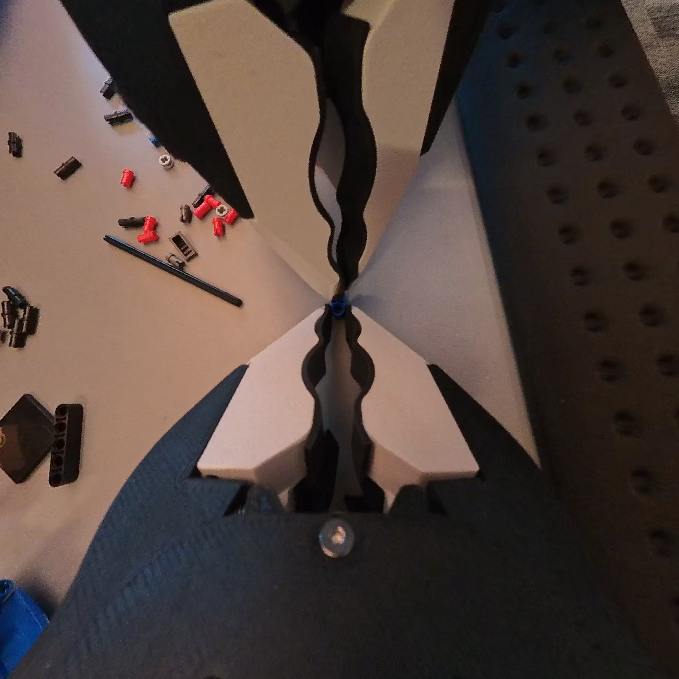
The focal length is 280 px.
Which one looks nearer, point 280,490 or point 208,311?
point 280,490

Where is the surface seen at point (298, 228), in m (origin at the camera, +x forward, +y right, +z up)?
(0.090, -0.013, 0.035)

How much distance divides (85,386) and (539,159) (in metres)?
0.27

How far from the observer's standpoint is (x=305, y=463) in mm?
72

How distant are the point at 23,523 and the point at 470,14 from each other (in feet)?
0.86

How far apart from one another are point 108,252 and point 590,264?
25.9 centimetres

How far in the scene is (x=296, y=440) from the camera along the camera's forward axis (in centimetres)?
7.0

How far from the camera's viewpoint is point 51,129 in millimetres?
195

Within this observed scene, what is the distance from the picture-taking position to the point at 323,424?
5.61 inches

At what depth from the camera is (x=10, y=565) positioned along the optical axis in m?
0.14

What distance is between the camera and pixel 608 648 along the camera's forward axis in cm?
4.1

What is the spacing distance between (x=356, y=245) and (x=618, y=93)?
0.567 feet

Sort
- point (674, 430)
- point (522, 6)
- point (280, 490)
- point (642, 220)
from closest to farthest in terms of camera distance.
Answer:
point (280, 490) < point (674, 430) < point (642, 220) < point (522, 6)

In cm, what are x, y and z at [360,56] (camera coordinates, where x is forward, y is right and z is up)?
(6.5, 0.5, 6.4)

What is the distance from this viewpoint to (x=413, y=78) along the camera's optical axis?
0.239ft

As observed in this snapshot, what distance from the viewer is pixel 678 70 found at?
3.439 feet

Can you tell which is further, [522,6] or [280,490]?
[522,6]
